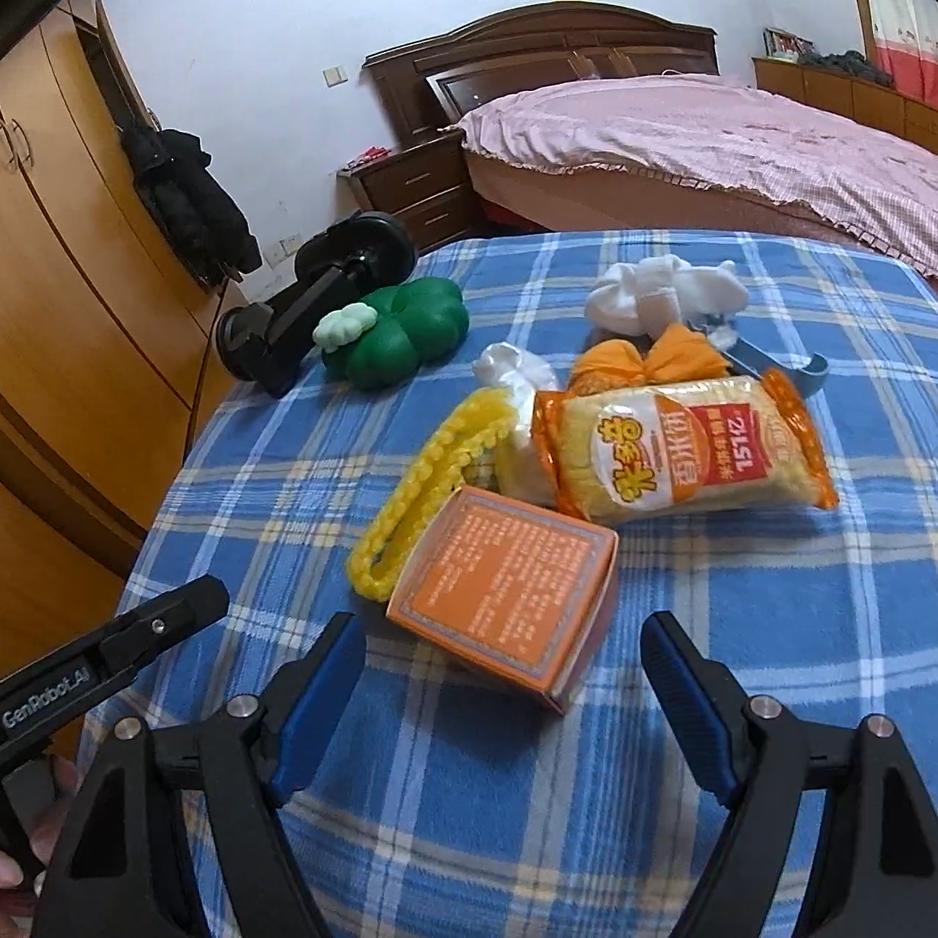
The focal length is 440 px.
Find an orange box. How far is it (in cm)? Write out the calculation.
Position in the image: (507, 584)
Endpoints: (471, 665), (553, 512)
Apparent span = √((553 - 471)² + (665 - 512)²) = 174 px
Actual span ≈ 4.3 cm
Depth = focal length · actual span / apparent span = 440 · 4.3 / 174 = 10.9 cm
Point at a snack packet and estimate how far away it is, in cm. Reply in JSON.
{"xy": [716, 444], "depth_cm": 12.2}
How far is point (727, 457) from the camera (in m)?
0.121
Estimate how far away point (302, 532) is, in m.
0.196
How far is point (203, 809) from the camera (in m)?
0.124
